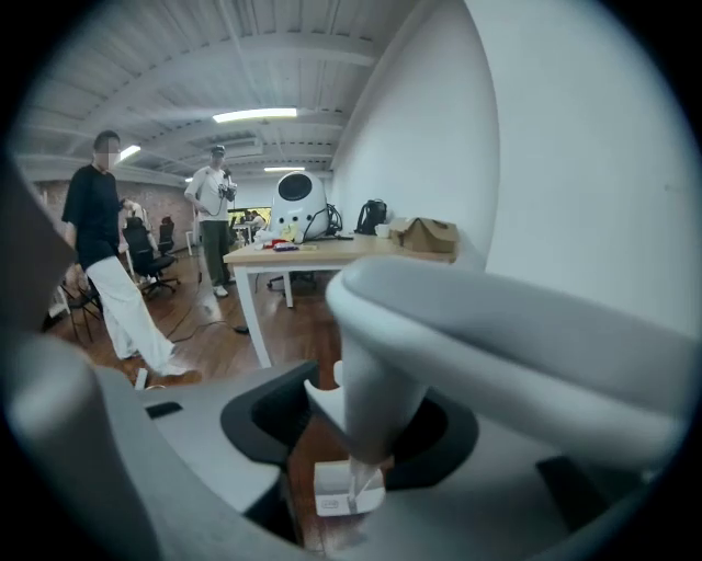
Prompt: What's the camera's distance to the spot at (265,134)? (Unit: mm)
Response: 2978 millimeters

Prompt: the depth at the spot at (304,224)? (Unit: mm)
Response: 766 millimeters

Prompt: Camera distance of the spot at (400,180)? (Unit: mm)
Response: 1137 millimeters

Prompt: Which has the larger depth value, the spot at (335,243) or the spot at (315,134)?
Response: the spot at (315,134)

Prompt: I need to know: is the spot at (211,178) over 3000 millimeters from the camera?
Response: no

Prompt: Quick one: depth of the spot at (218,339)? (Unit: mm)
Response: 1073 millimeters

Prompt: In three-dimensional space, how far apart are the spot at (335,243) and the spot at (400,180)? (Unit: mm)
Response: 824 millimeters

